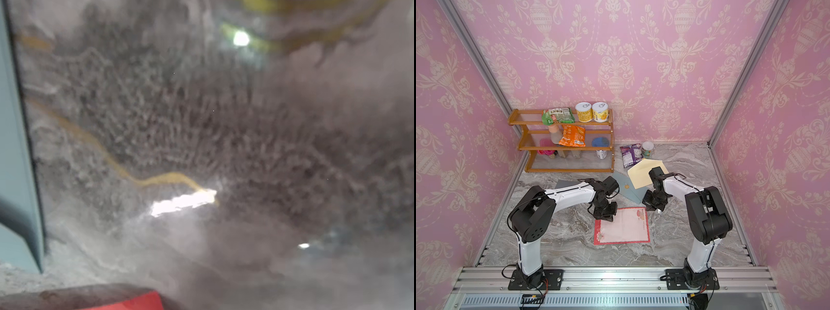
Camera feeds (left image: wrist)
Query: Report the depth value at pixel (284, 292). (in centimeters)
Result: 8.2cm.
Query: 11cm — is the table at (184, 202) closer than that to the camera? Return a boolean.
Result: True
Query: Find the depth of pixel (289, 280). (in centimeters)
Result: 8.0cm.
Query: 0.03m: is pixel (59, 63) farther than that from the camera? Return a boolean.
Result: True
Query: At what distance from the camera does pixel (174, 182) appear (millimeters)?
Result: 74mm.
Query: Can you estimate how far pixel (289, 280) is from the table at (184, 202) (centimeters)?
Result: 3.1cm.
